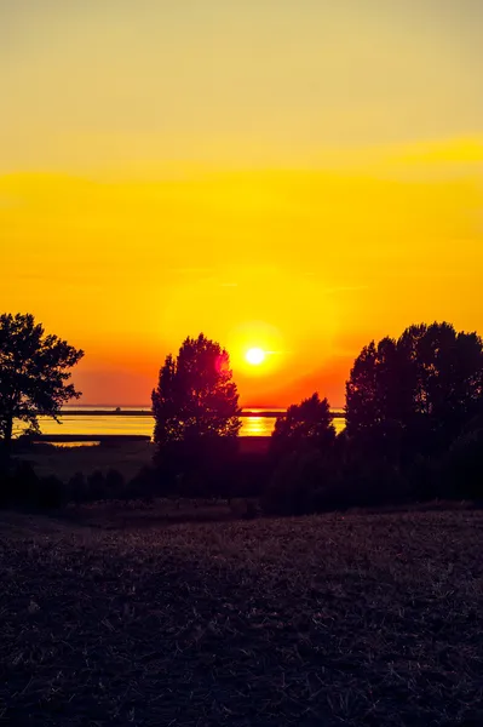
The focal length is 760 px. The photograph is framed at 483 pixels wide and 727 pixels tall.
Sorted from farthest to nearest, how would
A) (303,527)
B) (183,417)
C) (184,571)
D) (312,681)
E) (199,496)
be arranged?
(183,417) → (199,496) → (303,527) → (184,571) → (312,681)

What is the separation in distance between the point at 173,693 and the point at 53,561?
564 centimetres

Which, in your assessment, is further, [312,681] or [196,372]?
[196,372]

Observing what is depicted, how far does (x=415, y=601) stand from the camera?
12445mm

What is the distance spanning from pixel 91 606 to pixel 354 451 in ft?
137

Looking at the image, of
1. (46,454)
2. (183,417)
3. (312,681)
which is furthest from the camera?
(46,454)

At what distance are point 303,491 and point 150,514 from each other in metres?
7.70

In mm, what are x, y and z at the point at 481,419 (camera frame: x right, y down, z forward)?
(15152, 3558, 47906)

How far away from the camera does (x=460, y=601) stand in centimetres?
1246

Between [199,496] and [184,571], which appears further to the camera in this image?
[199,496]

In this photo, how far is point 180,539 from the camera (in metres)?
19.0

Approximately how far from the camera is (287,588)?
12.8 meters

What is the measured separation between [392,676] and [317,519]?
1624cm

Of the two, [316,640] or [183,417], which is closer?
[316,640]

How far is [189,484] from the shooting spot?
50.6 m

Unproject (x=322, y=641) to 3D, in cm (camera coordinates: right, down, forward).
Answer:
(112, 385, 1051)

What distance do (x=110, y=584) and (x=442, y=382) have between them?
5019cm

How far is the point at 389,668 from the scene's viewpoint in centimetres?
966

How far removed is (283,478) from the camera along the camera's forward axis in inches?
1604

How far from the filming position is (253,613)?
11.4 m

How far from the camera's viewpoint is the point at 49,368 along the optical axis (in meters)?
52.7

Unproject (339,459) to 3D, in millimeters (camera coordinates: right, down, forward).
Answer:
(6385, 6266, 49344)

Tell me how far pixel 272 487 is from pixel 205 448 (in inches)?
828
